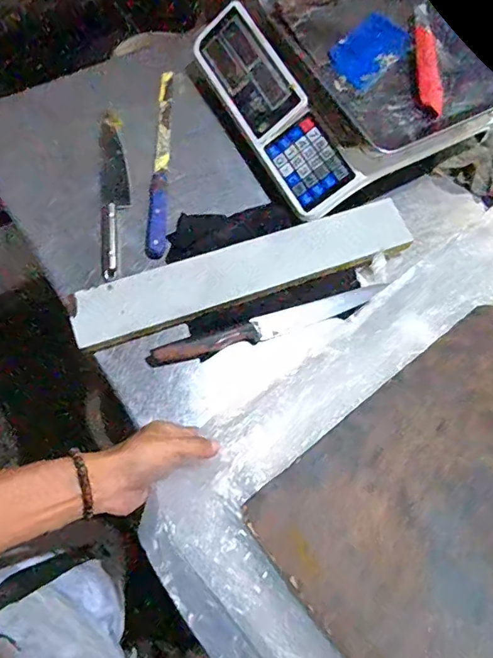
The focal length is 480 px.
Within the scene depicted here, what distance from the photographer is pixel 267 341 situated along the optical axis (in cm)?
59.7

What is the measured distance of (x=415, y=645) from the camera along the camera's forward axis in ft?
1.52

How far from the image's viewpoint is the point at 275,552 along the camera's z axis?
1.606 feet

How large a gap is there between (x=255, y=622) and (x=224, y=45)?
0.72m

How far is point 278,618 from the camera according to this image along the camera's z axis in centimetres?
47.7

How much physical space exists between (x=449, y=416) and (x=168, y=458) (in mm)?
334

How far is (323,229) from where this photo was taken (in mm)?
633

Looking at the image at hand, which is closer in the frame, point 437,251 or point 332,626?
point 332,626

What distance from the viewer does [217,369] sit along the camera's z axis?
587 millimetres

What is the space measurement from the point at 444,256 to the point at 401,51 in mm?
283

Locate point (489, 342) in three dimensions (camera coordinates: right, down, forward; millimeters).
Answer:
(305, 17, 601)

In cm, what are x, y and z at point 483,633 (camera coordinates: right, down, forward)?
(23.4, 30.0, 47.2)

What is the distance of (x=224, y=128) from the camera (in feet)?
2.33

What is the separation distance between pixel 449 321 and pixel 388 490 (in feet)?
0.78

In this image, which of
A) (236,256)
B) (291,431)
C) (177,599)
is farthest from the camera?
(236,256)

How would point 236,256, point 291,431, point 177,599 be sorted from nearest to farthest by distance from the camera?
point 177,599, point 291,431, point 236,256

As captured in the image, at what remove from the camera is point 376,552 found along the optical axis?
0.49m

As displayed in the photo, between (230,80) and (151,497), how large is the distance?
0.56 m

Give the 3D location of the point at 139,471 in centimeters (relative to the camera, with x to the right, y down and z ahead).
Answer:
(-9.4, 12.4, 41.8)

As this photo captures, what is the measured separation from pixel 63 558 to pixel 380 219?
22.68 inches

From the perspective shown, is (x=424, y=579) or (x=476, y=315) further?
(x=476, y=315)

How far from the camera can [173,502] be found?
48.1 centimetres

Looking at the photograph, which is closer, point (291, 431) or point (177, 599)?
point (177, 599)
